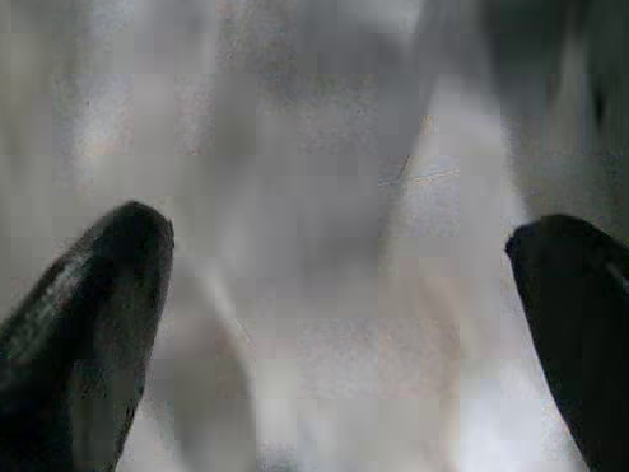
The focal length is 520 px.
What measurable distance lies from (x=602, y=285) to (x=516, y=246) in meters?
0.028

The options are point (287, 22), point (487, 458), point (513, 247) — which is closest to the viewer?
point (513, 247)

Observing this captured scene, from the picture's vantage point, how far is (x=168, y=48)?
0.763 m

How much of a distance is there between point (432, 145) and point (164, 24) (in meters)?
0.446

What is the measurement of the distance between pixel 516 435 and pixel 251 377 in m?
0.328

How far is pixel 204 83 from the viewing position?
74.6 cm

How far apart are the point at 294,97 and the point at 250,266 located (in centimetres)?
25.2

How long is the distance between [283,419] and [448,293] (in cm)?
26.2

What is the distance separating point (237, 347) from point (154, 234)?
1.960ft

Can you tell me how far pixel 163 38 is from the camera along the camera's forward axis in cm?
76.8

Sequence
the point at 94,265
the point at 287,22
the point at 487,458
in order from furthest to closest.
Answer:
1. the point at 287,22
2. the point at 487,458
3. the point at 94,265

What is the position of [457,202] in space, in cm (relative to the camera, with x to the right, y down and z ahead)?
(19.6, -4.6, 71.4)

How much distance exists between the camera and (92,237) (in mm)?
79

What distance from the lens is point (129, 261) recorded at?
0.078 metres

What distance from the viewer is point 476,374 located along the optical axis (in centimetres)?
65.1

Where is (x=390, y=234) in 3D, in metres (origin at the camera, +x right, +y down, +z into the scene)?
(0.100, -0.002, 0.688)

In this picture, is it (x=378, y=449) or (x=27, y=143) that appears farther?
(x=27, y=143)

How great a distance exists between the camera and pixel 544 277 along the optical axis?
0.298 feet

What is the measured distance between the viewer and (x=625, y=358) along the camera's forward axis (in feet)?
0.232

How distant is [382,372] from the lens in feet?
2.146

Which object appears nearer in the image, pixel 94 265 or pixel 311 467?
pixel 94 265

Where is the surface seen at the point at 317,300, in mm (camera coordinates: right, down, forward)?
(3, 84, 673)

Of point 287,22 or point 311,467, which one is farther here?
point 287,22
